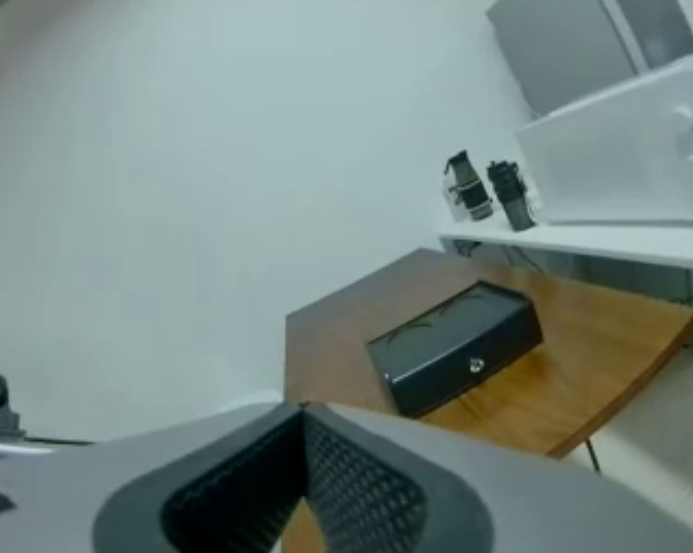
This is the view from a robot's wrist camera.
In camera coordinates, the point at (125, 242) has a depth of 108.9 cm.
In the real scene, the box at (454, 340) and the point at (375, 18) are separated by 128.3 cm, point to point.
Looking at the point at (184, 153) and the box at (454, 340), the camera sits closer to the box at (454, 340).
Out of the point at (454, 388) and the point at (247, 325), closest to the camera is the point at (454, 388).
As the crow flies, the point at (125, 242) to the point at (454, 388) is 121.1 cm.
